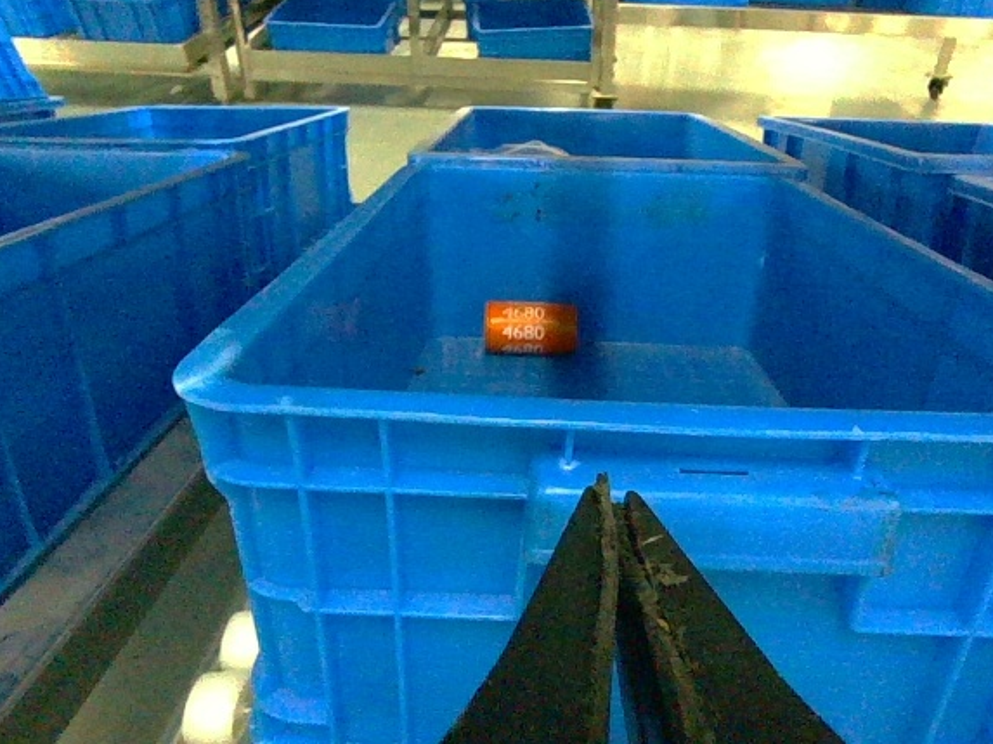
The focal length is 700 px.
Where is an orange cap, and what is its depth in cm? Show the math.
Pixel: (529, 325)
Edge pixels: (483, 326), (577, 330)
Apparent size = sqrt((577 - 483)**2 + (330 - 326)**2) = 94 px
Actual size ~ 7.9 cm
Distance = focal length * actual size / apparent size = 700 * 7.9 / 94 = 58.8 cm
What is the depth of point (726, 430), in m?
0.19
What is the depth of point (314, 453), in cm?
20.4
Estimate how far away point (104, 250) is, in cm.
41.4
